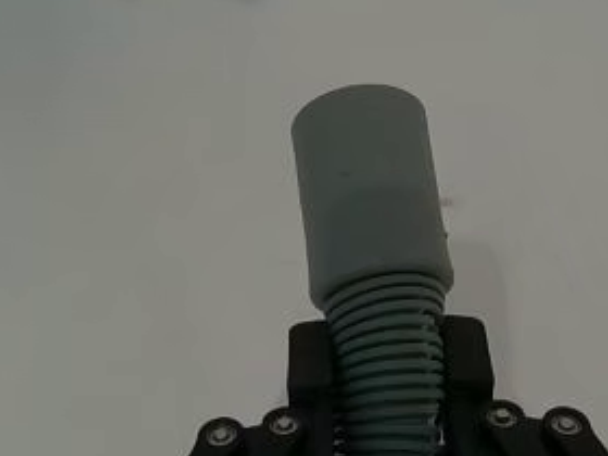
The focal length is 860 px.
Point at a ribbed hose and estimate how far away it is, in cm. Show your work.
Position in the image: (385, 315)
Opposite edges: (339, 399), (441, 399)
Apparent size = 441 - 339 = 102 px
Real size ≈ 1.9 cm
Distance from the camera = focal length * real size / apparent size = 860 * 1.9 / 102 = 16.0 cm
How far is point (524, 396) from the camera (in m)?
0.273
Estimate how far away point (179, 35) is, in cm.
37.5
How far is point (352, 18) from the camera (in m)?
0.392
